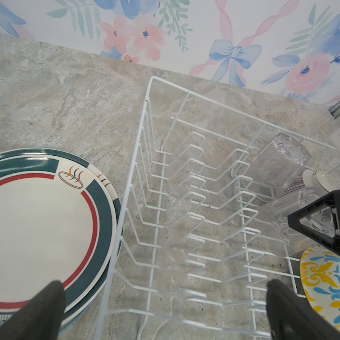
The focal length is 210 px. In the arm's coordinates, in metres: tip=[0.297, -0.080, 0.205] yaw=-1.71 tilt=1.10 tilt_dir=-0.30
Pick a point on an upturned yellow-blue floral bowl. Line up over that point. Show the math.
Upturned yellow-blue floral bowl: at (339, 290)
Spot straight below the gripper: (113, 313)
Error right in the image: about 0.299 m
Error up in the image: about 0.025 m
Image right, in the arm's axes = (cos(yaw), sin(yaw)) = (cos(-1.71), sin(-1.71)) = (-0.139, -0.990)
Image up, in the arm's axes = (-sin(yaw), cos(yaw)) = (0.990, -0.139)
Move = error right * image right + error up * image up = 0.299 * (-0.139, -0.990) + 0.025 * (0.990, -0.139) = (-0.017, -0.299) m
Target = tip + move = (0.297, -0.080) + (-0.017, -0.299) = (0.280, -0.379) m
Length of the move = sqrt((-0.017)^2 + (-0.299)^2) = 0.299 m
Lined up already (within 0.02 m)? 0.299 >= 0.02, so no
